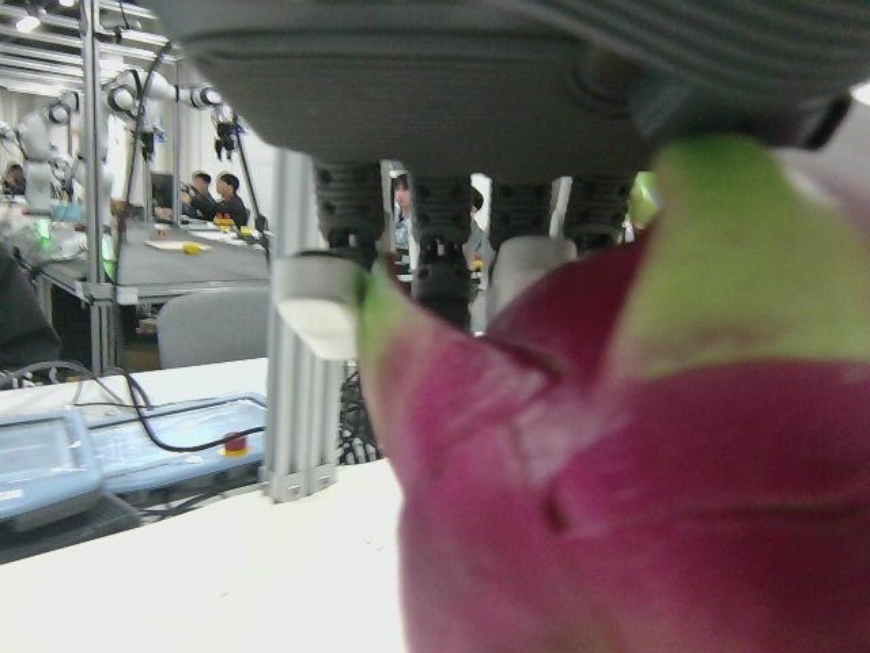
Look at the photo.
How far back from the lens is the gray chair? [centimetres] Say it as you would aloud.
One hundred thirty-two centimetres.
